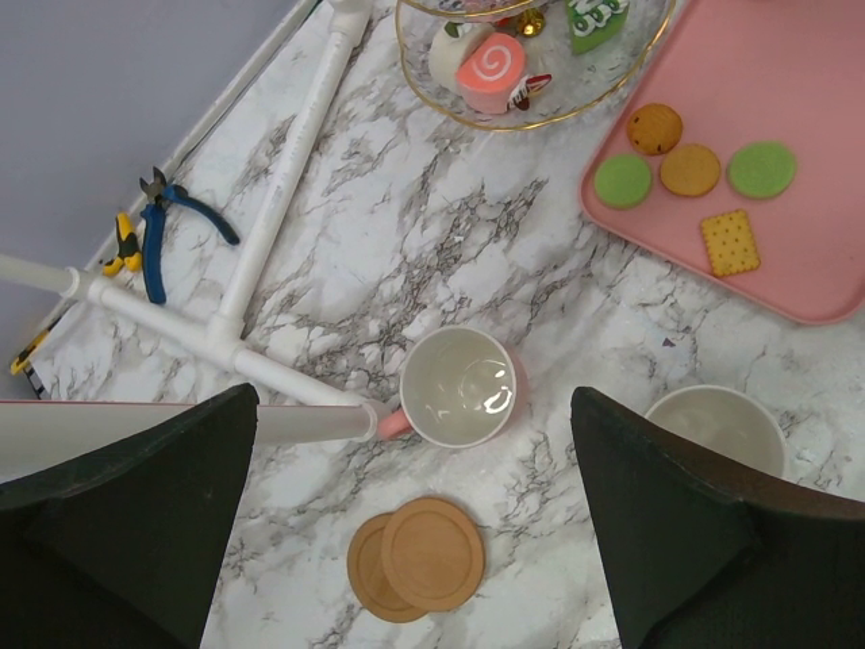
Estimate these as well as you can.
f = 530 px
**Should the gripper head left in the camera's view if it wants to get sideways closer to the yellow cracker seen at (x=731, y=246)?
A. no B. yes**
A

**A hand reaching in from which edge of the photo is more likely to knock the yellow cracker seen at (x=731, y=246), right or left?
A. right B. left**
A

